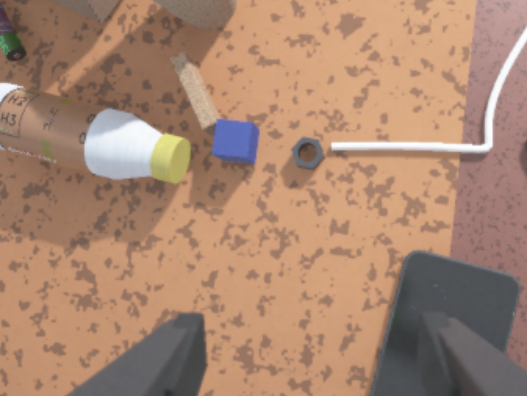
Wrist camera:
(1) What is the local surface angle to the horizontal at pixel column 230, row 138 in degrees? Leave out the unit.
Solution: 0
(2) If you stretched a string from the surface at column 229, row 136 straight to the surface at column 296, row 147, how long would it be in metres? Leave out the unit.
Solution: 0.04
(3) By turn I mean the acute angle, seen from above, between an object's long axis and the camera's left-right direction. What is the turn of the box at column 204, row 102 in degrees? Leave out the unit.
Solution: 65
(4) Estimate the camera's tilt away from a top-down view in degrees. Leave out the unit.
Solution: 13
